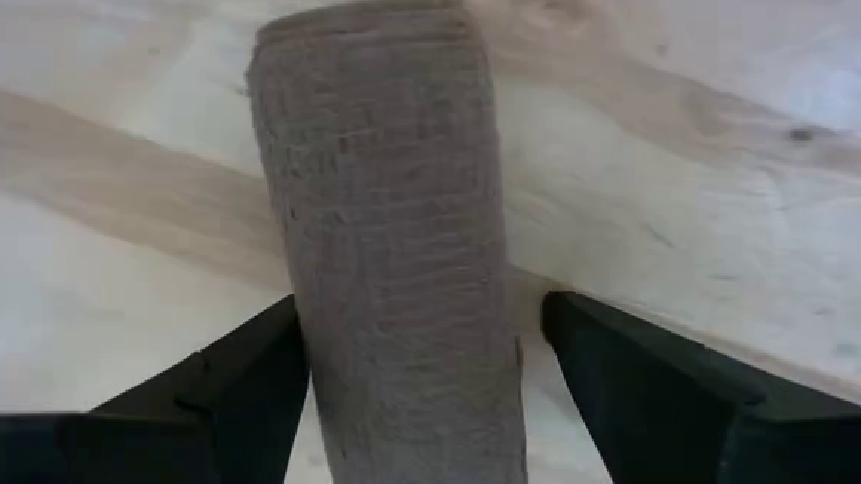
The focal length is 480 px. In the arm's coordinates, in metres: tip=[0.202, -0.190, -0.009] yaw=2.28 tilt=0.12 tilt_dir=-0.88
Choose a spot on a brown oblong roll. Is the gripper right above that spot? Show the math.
Brown oblong roll: at (371, 82)
Going straight down, the gripper lands at: (434, 305)
Error right in the picture ~ -0.011 m
Error up in the picture ~ 0.050 m
Picture right, in the arm's axes = (cos(yaw), sin(yaw)) = (cos(2.28), sin(2.28)) = (-0.651, 0.759)
Picture up, in the arm's axes = (-sin(yaw), cos(yaw)) = (-0.759, -0.651)
Move = error right * picture right + error up * picture up = -0.011 * (-0.651, 0.759) + 0.050 * (-0.759, -0.651) = (-0.031, -0.041) m
Target = tip + move = (0.202, -0.190) + (-0.031, -0.041) = (0.171, -0.231) m
Distance to move = sqrt((-0.031)**2 + (-0.041)**2) = 0.051 m
Lined up (within 0.02 m)? 0.051 >= 0.02, so no
